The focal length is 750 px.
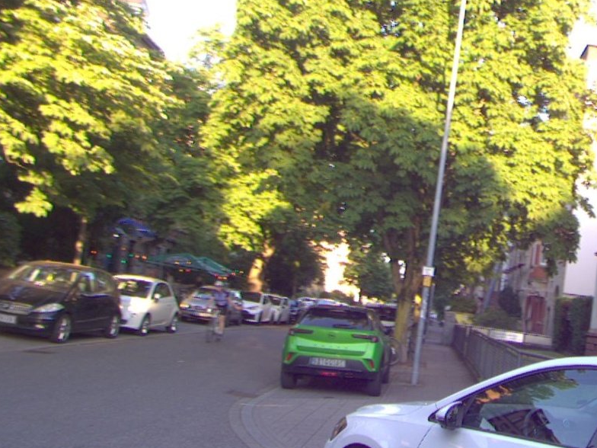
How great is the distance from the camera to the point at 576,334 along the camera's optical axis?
33112 mm

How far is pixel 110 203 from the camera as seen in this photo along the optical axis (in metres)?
24.4

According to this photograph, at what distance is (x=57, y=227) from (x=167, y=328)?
7511 millimetres

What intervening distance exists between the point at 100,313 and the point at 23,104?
4.57 metres

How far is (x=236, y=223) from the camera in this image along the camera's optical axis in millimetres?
35977

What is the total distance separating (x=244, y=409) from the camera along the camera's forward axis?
35.0ft

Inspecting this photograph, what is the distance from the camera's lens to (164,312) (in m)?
22.2

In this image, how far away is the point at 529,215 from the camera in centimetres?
1996

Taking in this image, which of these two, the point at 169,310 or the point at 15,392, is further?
the point at 169,310

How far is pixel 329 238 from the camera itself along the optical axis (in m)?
38.4

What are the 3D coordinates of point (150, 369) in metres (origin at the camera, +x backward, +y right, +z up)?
(-14.22, -2.58, -2.54)

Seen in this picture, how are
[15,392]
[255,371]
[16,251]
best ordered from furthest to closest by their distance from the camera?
[16,251] → [255,371] → [15,392]

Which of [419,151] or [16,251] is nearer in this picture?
[419,151]

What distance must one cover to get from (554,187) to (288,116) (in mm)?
6300

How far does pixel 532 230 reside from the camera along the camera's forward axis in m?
19.9

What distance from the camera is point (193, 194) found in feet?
131

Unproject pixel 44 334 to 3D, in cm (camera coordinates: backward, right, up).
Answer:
(-1633, -494, -217)

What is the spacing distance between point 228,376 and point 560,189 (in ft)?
31.7

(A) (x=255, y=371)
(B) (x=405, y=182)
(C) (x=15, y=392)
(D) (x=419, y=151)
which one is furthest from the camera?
(D) (x=419, y=151)

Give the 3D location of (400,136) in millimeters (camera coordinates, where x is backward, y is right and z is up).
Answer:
(-16572, 2241, 1841)

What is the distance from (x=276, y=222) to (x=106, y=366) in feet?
77.0

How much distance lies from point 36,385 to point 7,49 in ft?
23.8

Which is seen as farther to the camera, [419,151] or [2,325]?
[419,151]
